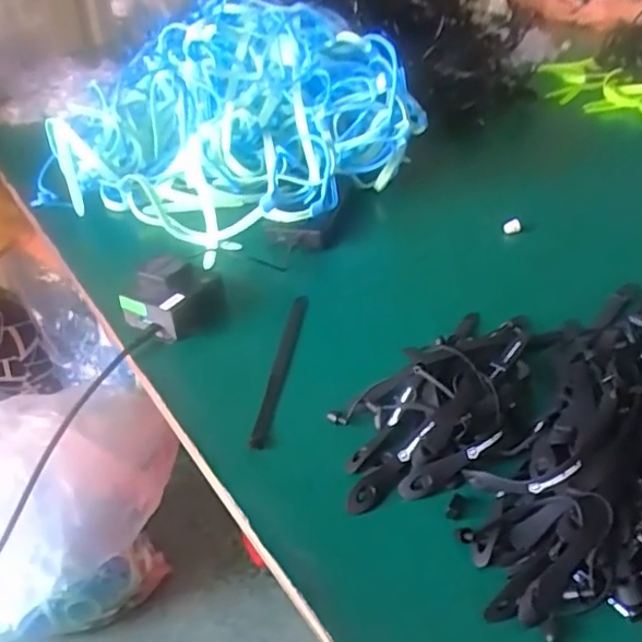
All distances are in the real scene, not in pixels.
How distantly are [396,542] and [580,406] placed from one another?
0.168 metres

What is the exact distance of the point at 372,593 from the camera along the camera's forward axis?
15.22 inches

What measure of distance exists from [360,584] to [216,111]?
67.3 centimetres

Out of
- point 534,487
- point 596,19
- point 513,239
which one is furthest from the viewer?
point 596,19

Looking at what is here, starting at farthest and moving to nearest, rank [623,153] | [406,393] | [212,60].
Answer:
[623,153] > [212,60] > [406,393]

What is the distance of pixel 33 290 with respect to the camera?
1434mm

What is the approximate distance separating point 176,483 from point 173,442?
221 mm

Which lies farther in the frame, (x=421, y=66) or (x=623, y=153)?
(x=421, y=66)

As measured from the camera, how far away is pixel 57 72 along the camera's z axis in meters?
1.342

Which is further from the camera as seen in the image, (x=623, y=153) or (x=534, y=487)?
(x=623, y=153)

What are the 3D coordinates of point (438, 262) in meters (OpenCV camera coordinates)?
(0.134, -0.066, 0.760)

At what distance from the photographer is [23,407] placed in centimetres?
113.3

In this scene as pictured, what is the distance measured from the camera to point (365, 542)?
1.341 ft

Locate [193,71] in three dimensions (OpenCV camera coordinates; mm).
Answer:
(-173, -334, 885)

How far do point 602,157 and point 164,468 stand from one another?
92.2 cm

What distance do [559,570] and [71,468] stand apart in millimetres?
873

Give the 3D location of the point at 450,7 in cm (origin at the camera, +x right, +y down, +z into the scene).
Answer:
(25.9, -63.3, 138.3)

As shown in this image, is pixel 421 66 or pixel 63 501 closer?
pixel 63 501

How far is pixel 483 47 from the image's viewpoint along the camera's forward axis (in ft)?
4.159

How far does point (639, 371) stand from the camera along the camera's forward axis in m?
0.514

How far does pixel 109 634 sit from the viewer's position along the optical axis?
1.094m

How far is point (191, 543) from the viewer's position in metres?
1.276

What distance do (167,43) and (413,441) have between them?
2.629 ft
